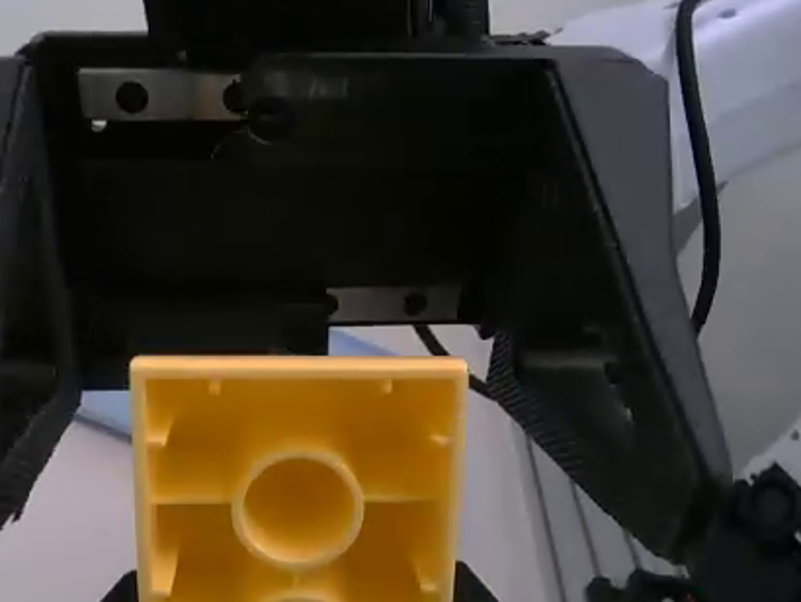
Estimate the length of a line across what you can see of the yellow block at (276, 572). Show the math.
Real size ≈ 3.2 cm
Edges: (139, 572), (454, 572)
Size in the image = 454 − 139 = 315 px
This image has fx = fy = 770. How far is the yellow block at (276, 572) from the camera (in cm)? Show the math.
Depth = focal length × real size ÷ size in the image = 770 × 3.2 ÷ 315 = 7.8 cm
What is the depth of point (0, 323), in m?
0.097
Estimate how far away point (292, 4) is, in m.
0.146
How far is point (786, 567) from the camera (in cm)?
35.1
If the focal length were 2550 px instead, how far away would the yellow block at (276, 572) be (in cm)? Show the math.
Depth = focal length × real size ÷ size in the image = 2550 × 3.2 ÷ 315 = 25.9 cm
